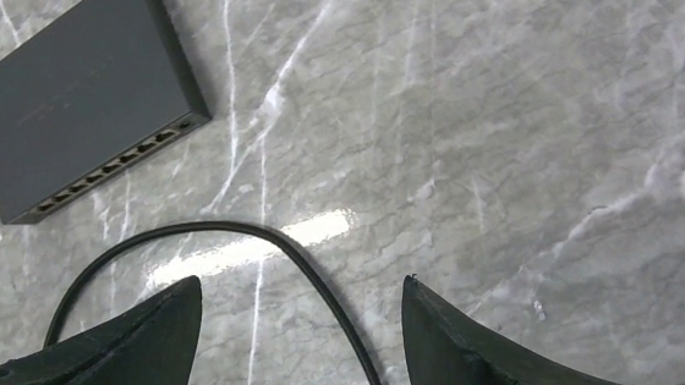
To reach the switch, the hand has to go left.
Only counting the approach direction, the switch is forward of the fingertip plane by 17.3 cm.
